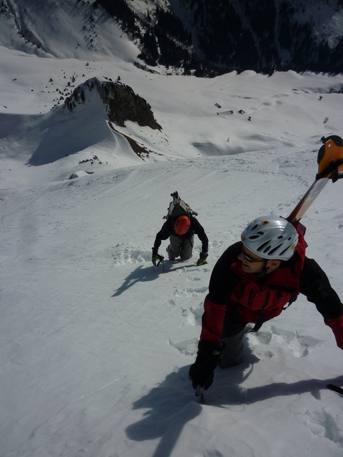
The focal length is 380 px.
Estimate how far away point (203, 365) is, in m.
1.788
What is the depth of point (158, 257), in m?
5.330
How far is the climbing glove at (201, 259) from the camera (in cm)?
540.0
